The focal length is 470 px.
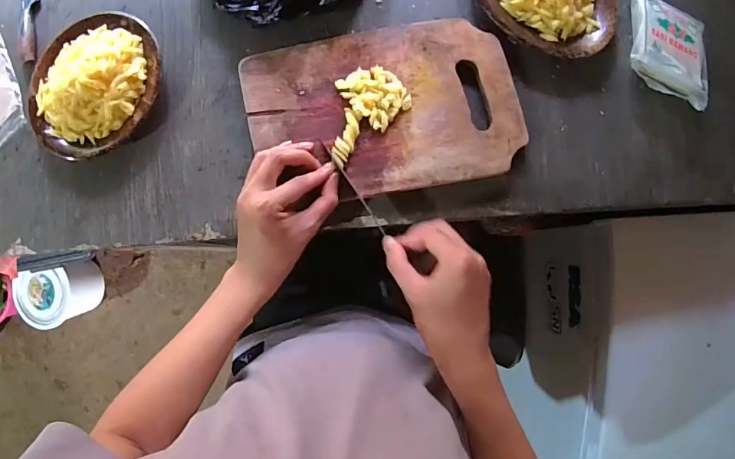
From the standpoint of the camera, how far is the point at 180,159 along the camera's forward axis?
19.63 inches

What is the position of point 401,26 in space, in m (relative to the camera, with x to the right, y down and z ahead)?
(0.047, -0.224, 0.493)

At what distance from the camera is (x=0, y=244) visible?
1.619ft

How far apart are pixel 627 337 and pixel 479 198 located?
312 millimetres

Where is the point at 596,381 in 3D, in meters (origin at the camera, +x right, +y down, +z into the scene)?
(0.354, 0.214, 0.618)

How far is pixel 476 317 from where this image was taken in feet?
1.321

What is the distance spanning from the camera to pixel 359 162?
48.9 cm

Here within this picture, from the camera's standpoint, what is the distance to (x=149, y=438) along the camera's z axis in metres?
0.397

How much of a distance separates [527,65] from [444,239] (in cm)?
24.6

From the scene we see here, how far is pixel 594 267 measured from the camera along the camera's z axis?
0.656 metres

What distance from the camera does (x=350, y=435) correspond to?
315 millimetres

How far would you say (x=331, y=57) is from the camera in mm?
491

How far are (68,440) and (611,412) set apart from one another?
2.213 ft

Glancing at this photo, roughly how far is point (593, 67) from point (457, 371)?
393 millimetres

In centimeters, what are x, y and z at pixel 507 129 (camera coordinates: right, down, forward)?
(15.5, -10.6, 48.7)

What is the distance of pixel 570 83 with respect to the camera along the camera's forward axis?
510 millimetres
